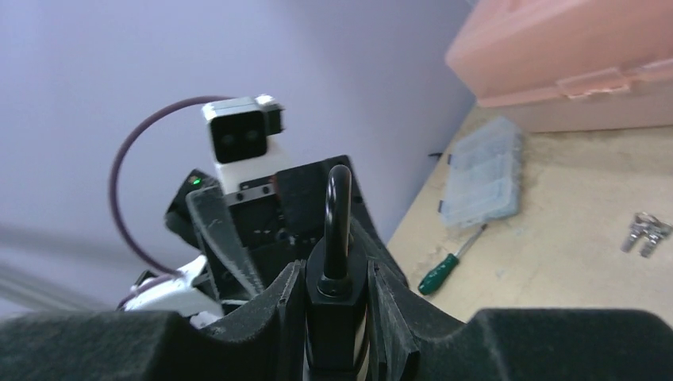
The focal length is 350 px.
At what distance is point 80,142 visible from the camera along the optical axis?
0.657m

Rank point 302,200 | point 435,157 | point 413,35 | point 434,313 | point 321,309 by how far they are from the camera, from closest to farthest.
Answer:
point 434,313, point 321,309, point 302,200, point 413,35, point 435,157

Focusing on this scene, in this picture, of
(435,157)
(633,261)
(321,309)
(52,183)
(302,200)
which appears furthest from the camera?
(435,157)

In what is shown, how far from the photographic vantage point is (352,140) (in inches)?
31.43

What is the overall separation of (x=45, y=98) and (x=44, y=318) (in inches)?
32.17

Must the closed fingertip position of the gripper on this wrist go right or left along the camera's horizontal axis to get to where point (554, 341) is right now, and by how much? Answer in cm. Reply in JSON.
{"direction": "right", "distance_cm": 2.2}

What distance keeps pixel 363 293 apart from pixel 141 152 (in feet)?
2.302

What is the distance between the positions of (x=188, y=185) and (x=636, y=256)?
0.460 meters

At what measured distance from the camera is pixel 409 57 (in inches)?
31.58

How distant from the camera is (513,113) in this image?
55.0cm

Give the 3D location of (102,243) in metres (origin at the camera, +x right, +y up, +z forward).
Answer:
(-0.490, -0.098, 0.697)

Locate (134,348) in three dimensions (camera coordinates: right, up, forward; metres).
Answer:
(-0.019, -0.014, 0.031)

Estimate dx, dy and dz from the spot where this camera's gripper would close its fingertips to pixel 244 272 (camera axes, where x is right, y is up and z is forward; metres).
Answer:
(-0.057, -0.020, 0.058)

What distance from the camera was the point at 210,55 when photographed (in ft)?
2.278

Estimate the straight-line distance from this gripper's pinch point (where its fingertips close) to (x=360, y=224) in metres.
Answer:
0.093

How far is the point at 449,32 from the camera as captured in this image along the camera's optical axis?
817mm

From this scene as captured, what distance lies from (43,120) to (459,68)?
748 millimetres

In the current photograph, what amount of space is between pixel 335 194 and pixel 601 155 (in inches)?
19.40

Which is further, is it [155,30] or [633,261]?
[155,30]

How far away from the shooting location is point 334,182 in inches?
4.72

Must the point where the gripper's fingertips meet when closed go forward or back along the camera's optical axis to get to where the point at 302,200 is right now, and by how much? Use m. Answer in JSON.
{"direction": "forward", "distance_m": 0.103}

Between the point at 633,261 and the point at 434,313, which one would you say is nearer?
the point at 434,313

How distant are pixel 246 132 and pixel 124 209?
0.572 m

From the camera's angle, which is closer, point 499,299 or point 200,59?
point 499,299

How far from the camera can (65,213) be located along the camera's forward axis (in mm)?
670

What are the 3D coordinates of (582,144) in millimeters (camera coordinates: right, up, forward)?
(348, 73, 494)

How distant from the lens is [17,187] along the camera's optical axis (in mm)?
642
